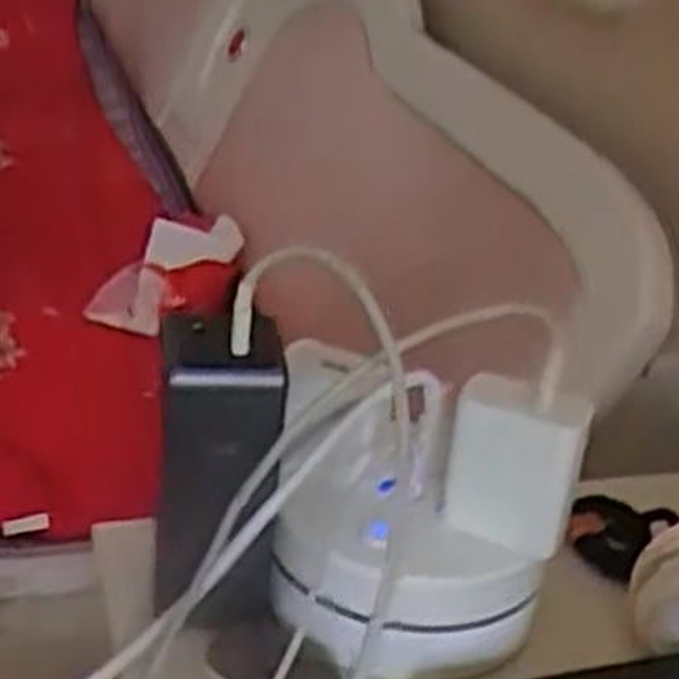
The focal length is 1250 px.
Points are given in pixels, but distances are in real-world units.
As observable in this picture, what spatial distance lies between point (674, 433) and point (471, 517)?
38.7cm

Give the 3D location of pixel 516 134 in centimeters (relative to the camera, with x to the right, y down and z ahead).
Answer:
(20.5, -23.7, 145.9)

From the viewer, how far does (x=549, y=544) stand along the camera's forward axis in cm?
51.1

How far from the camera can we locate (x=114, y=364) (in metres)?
1.243

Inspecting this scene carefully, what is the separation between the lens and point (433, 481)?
21.32 inches

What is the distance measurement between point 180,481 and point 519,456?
13.5cm

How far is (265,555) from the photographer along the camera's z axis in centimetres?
52.4

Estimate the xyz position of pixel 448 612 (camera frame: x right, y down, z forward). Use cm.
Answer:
(4.4, 11.1, 50.2)

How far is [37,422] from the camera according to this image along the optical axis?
1224 millimetres

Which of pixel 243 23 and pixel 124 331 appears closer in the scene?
pixel 124 331

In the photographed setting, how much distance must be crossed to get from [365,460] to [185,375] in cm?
9.3

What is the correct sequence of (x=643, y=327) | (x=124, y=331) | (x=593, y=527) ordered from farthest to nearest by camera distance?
(x=124, y=331), (x=643, y=327), (x=593, y=527)

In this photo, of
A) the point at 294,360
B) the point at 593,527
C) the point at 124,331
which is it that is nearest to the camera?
the point at 294,360

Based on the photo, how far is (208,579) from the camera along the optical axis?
0.497 m

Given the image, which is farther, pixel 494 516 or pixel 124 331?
pixel 124 331

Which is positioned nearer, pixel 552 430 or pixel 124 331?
pixel 552 430

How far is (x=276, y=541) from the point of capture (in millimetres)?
522

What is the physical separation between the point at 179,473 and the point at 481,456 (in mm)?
121

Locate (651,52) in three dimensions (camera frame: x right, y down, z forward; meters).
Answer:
(0.230, -0.212, 0.932)

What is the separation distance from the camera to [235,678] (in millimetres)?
498

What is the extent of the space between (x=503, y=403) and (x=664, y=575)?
126 millimetres

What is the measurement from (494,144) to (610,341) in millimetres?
675

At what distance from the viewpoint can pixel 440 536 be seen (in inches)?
20.38
